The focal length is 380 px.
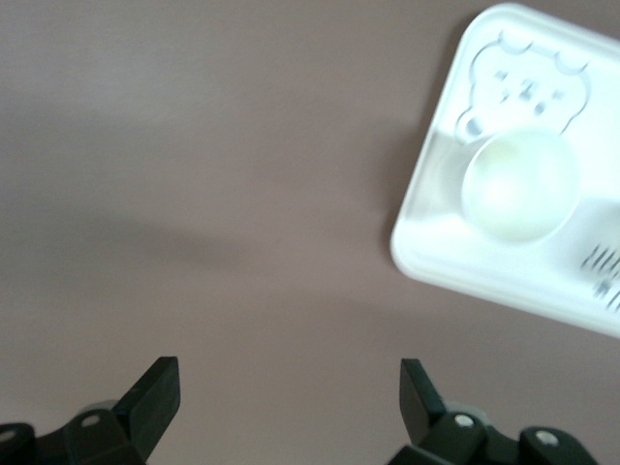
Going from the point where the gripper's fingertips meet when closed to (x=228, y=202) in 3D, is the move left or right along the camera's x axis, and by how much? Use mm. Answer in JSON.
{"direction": "left", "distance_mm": 60}

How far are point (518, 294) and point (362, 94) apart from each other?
223 mm

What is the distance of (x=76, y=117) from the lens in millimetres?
291

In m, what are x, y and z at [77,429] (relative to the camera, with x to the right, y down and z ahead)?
(-0.065, 0.053, 0.102)

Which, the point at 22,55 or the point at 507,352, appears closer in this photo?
the point at 22,55

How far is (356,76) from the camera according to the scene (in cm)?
29.5

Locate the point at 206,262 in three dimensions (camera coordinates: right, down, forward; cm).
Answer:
(-9.1, 2.2, 32.0)

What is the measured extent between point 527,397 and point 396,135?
0.928 ft

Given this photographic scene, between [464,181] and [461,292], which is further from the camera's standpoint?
[461,292]

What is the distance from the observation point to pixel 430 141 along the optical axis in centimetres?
30.3

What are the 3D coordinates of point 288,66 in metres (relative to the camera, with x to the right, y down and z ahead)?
(-0.019, -0.133, 0.291)

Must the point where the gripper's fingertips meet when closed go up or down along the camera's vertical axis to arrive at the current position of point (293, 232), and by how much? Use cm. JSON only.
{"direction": "up", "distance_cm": 6.5}

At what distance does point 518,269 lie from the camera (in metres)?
0.329

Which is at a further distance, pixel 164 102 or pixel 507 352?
pixel 507 352

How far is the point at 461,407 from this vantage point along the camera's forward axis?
1.131 ft

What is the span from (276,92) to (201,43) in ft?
0.221

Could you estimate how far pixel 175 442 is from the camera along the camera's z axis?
0.354m

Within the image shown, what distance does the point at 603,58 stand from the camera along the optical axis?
0.968 ft

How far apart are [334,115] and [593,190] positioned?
0.758ft

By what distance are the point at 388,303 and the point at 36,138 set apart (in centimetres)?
32.0

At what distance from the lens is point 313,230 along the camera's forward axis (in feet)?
1.045

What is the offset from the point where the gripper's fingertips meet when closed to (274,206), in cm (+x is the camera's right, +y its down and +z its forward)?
(-2.2, -8.7, 14.9)

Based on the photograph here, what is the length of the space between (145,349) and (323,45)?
0.977ft

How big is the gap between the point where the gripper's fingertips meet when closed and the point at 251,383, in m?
0.200

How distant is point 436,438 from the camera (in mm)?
98
